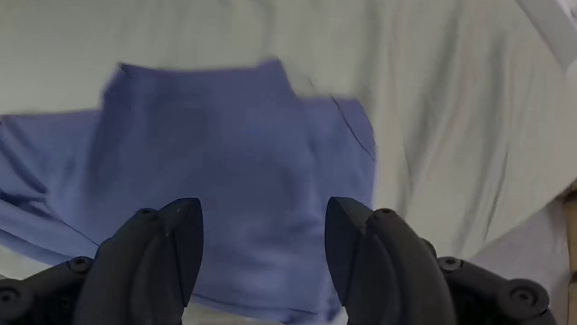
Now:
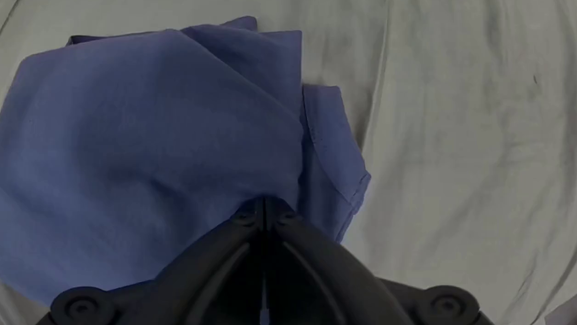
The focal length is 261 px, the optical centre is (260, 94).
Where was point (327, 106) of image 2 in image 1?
[128, 125]
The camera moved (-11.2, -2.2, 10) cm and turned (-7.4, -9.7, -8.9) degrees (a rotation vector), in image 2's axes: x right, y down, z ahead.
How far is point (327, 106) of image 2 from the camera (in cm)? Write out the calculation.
Same point in image 1: (128, 125)
Lens distortion: too large to triangulate
Estimated depth ≈ 12.5 cm
